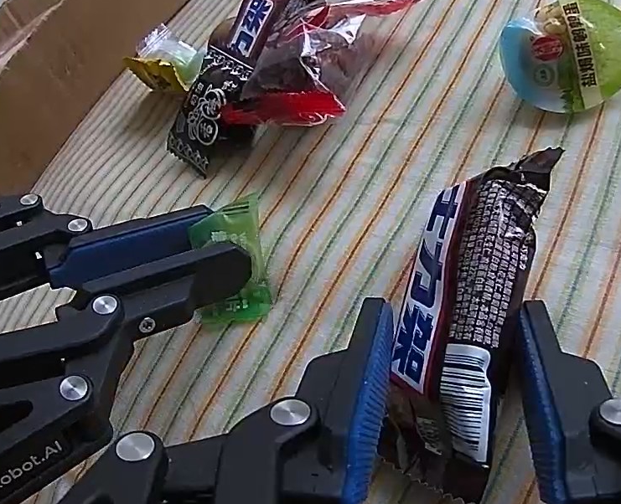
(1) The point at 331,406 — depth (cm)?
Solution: 8.7 centimeters
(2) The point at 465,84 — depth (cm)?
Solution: 17.0 centimeters
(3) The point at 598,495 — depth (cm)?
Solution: 6.1 centimeters
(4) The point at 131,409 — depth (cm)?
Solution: 16.5 centimeters
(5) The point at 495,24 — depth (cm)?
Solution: 17.8 centimeters
